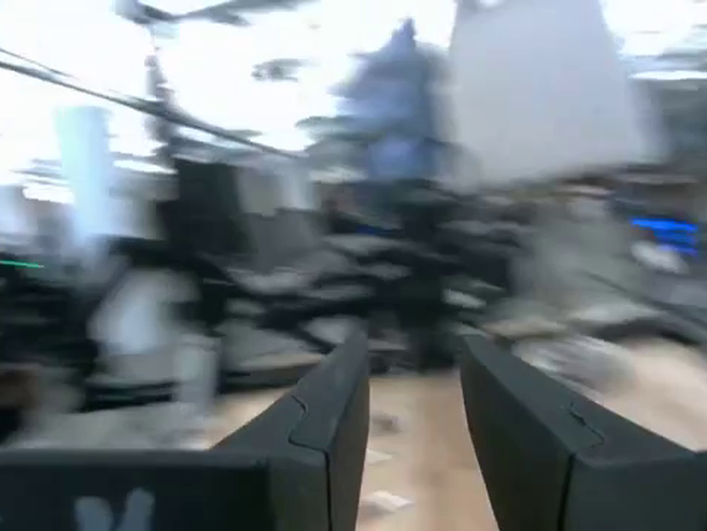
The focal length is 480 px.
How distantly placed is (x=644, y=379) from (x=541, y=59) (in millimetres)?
416

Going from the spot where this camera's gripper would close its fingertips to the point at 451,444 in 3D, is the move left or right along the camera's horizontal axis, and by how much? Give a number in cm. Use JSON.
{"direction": "right", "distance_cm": 9.6}

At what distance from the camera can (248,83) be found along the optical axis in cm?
360.2

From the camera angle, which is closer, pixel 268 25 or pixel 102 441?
pixel 102 441

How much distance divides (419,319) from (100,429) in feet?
1.734

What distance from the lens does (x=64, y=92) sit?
3.194 meters

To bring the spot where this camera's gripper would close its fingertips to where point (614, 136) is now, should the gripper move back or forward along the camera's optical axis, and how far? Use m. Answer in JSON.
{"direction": "forward", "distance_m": 0.364}

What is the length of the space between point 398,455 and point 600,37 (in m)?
0.506

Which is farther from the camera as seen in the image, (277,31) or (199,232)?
(277,31)

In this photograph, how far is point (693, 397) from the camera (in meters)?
0.531

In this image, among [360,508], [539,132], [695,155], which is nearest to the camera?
[360,508]

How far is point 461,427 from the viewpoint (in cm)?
56.5

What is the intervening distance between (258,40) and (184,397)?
11.111 feet

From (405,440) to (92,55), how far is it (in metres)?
3.673

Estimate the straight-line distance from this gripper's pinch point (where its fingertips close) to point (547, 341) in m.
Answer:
0.727

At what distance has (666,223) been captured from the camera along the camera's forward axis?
333.2 centimetres

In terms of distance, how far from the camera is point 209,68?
141.87 inches

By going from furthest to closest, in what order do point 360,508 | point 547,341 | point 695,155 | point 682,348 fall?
point 695,155, point 547,341, point 682,348, point 360,508

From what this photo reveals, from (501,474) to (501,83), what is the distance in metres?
0.545

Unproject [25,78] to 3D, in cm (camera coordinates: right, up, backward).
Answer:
(-212.6, 121.0, -315.1)

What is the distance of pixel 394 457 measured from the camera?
527mm

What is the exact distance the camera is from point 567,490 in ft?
0.193

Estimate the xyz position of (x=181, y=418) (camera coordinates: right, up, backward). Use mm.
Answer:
(-264, -235, -742)

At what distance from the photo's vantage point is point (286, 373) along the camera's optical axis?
825 mm

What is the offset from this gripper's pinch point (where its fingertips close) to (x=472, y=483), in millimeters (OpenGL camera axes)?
(101, -192, -348)

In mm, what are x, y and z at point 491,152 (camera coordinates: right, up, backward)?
(159, 130, -546)

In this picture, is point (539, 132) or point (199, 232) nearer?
point (539, 132)
